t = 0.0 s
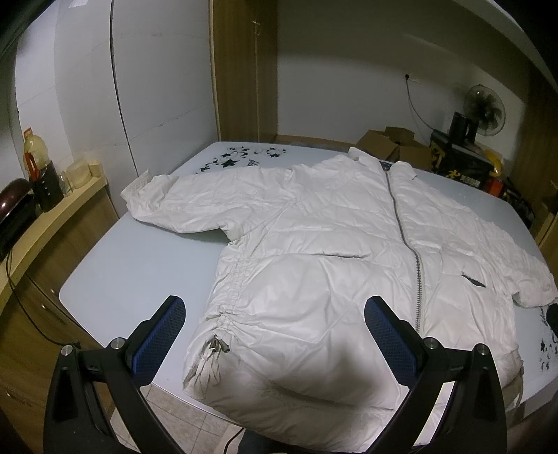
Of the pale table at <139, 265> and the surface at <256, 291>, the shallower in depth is the surface at <256, 291>.
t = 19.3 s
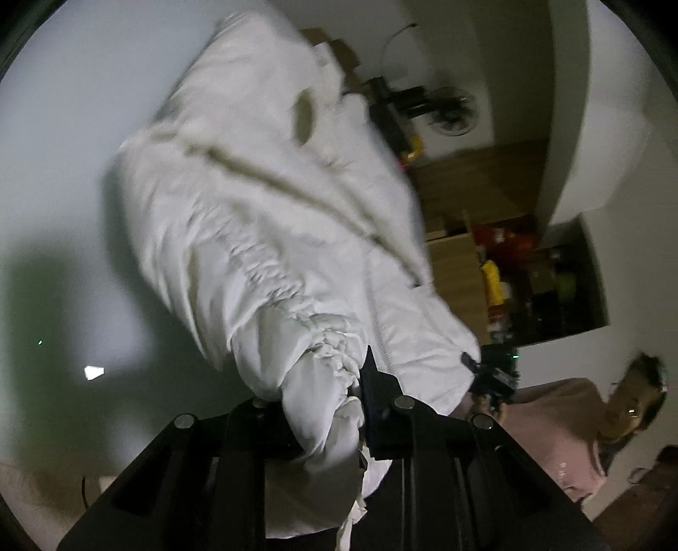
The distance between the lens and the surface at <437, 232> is 181.8 cm.
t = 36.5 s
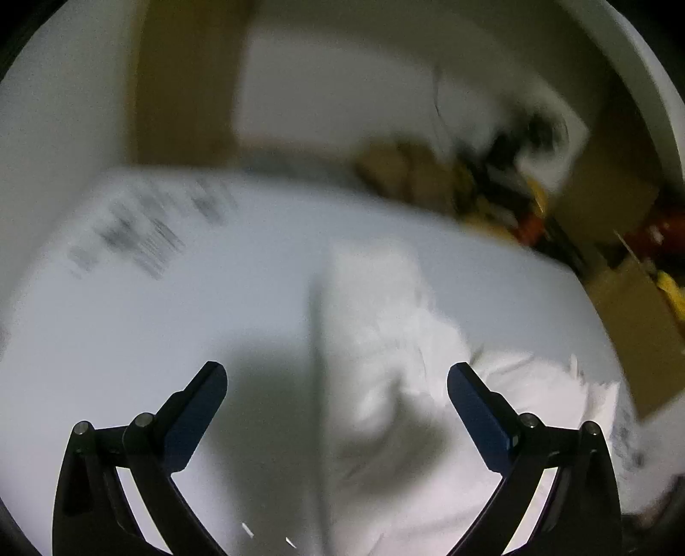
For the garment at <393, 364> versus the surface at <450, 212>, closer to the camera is the garment at <393, 364>.
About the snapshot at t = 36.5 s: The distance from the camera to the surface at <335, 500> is 13.8 cm.
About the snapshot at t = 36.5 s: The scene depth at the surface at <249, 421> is 19.1 cm.
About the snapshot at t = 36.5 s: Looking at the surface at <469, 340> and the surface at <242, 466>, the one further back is the surface at <469, 340>.
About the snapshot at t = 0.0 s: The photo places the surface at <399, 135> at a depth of 128.1 cm.
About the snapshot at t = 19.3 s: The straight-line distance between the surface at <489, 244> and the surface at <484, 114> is 121.2 cm.
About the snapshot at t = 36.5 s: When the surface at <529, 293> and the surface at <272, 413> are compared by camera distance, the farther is the surface at <529, 293>.
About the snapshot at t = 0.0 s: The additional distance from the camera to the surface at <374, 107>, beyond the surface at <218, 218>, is 108.9 cm.
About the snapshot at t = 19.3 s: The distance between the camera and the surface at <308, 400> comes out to 7.3 cm.
